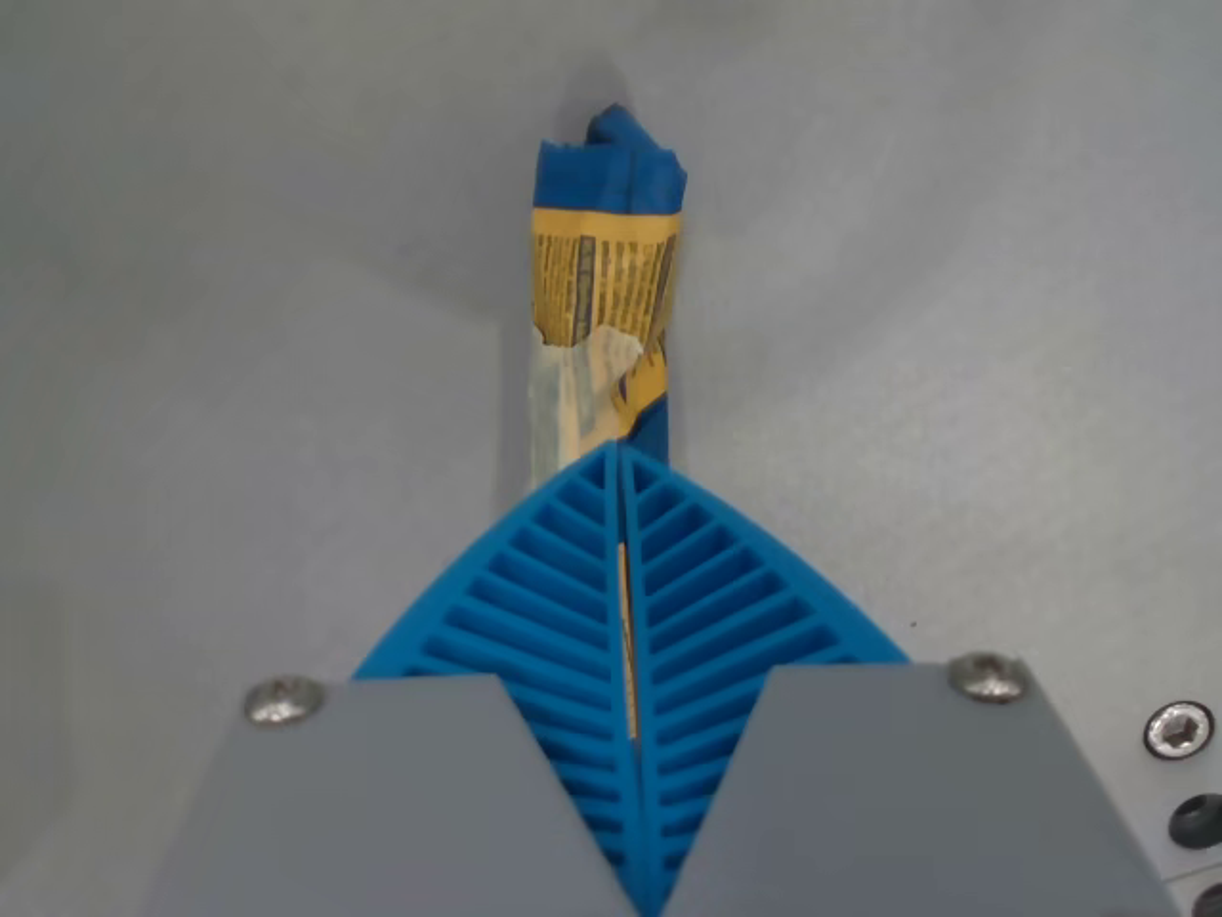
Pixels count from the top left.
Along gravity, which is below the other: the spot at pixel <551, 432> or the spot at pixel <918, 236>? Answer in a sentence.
It's the spot at pixel <918, 236>.
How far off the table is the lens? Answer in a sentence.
The camera is at 24.8 cm.
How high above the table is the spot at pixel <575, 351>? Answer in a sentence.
Its height is 3.7 cm.
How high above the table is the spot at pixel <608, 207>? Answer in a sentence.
Its height is 3.7 cm.
